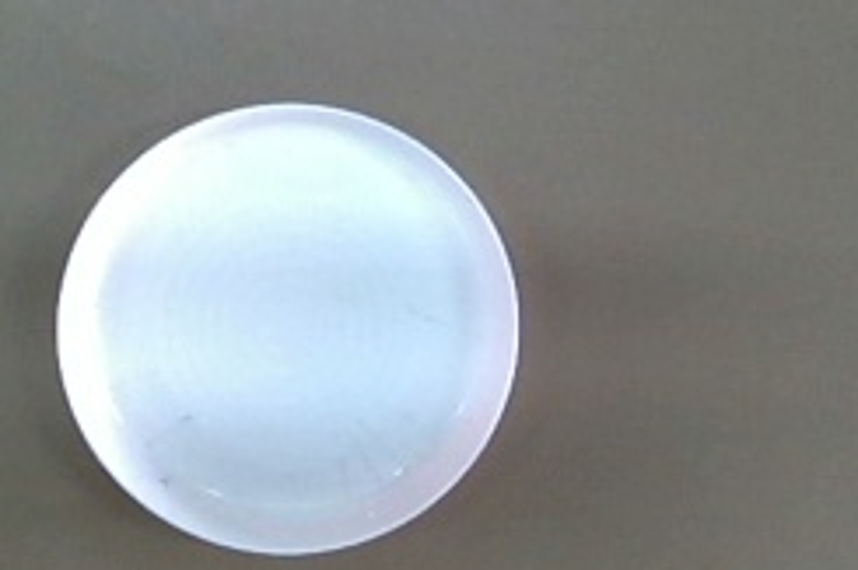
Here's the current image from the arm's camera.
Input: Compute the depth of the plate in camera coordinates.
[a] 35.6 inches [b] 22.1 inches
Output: b
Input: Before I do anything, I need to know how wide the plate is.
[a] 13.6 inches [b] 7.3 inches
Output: b
